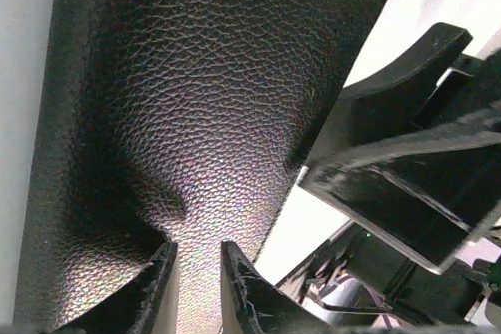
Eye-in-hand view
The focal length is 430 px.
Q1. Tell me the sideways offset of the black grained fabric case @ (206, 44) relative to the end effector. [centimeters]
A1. 0.3 cm right

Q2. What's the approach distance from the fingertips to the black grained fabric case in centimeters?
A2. 2.1 cm

